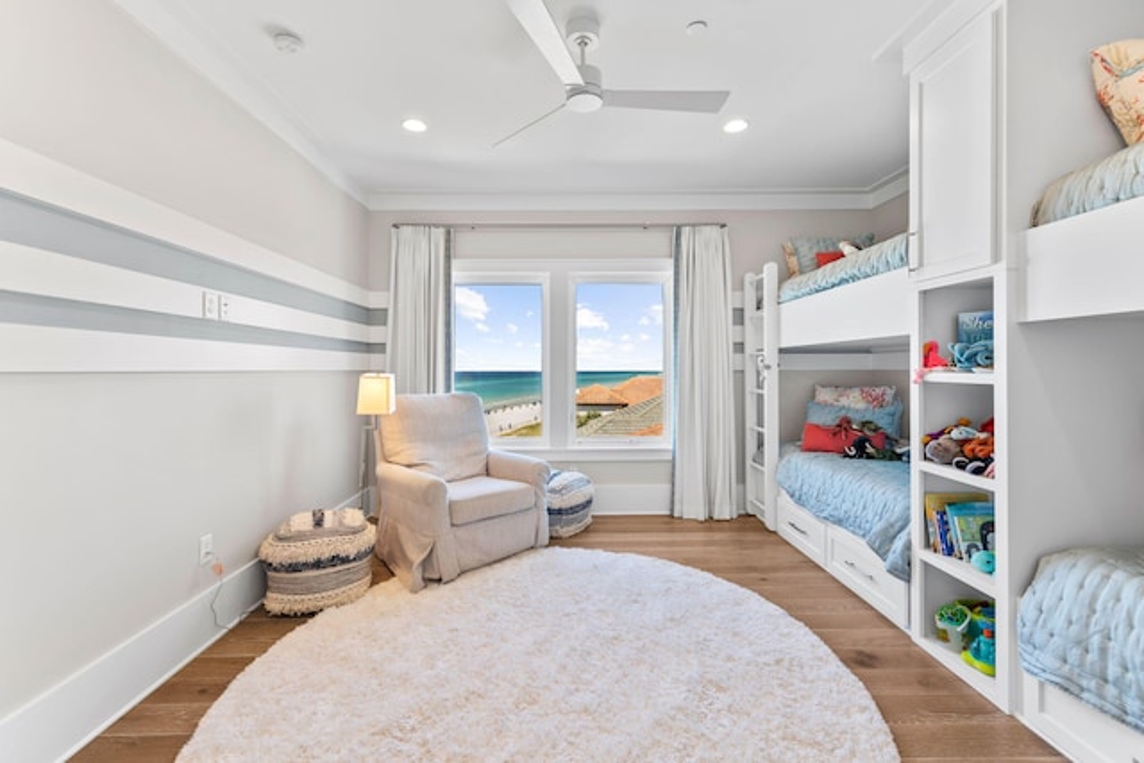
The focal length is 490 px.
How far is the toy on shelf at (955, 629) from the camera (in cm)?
193.1
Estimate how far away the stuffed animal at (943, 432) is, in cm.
202.7
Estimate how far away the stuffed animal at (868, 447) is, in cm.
313.3
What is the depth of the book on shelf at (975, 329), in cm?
194.0
